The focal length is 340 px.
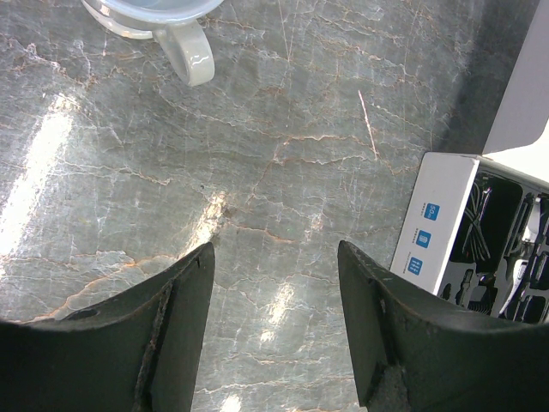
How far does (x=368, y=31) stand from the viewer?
29.5 cm

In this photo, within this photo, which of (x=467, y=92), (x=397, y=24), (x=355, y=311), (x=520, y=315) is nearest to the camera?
(x=355, y=311)

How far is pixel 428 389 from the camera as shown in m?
0.064

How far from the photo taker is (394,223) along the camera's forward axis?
1.191 feet

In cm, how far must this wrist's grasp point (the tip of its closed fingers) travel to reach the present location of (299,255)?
17.1

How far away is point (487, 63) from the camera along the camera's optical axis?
372 mm

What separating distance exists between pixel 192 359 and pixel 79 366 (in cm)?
6.5

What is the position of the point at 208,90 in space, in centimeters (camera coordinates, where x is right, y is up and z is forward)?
(-5.2, 8.6, 24.7)

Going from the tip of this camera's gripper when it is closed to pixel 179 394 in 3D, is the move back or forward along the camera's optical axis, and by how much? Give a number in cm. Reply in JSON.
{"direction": "back", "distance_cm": 5.2}

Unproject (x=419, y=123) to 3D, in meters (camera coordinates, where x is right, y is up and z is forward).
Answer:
(0.145, 0.087, 0.346)

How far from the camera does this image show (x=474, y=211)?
376 mm

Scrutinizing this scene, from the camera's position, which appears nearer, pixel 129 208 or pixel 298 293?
pixel 129 208

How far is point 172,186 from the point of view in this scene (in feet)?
0.824

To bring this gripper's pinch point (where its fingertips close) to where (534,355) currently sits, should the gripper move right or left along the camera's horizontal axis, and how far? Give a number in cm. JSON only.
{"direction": "right", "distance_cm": 3.2}

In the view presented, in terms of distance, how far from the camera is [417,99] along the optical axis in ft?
1.108

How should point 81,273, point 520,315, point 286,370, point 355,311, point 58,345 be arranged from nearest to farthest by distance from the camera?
point 58,345 < point 355,311 < point 81,273 < point 286,370 < point 520,315

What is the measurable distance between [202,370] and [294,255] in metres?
0.131

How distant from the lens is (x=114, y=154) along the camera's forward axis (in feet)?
0.750

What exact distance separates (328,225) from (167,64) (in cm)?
19.4

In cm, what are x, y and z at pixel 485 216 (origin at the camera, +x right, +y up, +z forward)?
(24.4, -1.1, 39.4)

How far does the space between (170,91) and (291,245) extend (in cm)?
16.3

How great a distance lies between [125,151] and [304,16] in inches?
6.80

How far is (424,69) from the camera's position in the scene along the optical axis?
0.333 m

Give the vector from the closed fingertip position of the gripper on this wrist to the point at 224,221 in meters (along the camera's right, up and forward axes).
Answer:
(-0.043, 0.007, 0.126)

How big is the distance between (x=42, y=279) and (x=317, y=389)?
29.1cm

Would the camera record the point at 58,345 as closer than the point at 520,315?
Yes

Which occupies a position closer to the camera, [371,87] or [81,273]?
[81,273]
